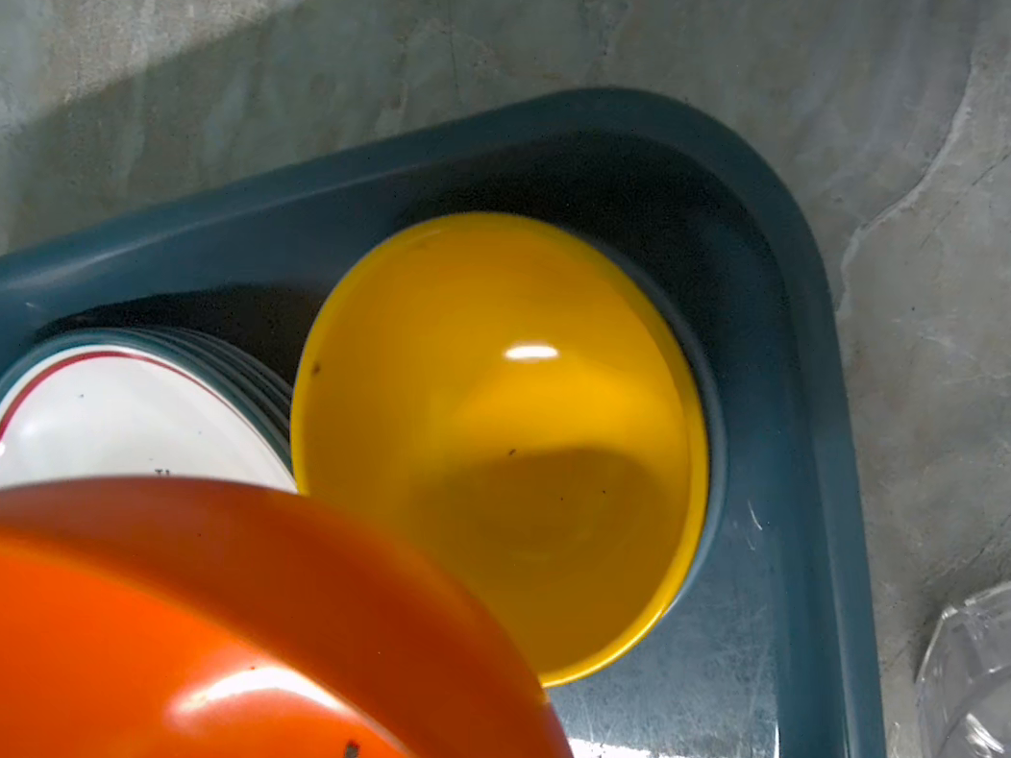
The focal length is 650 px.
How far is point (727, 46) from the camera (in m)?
0.187
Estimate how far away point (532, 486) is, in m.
0.185
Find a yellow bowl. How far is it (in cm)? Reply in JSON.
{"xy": [495, 397], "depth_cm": 17.9}
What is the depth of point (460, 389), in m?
0.179
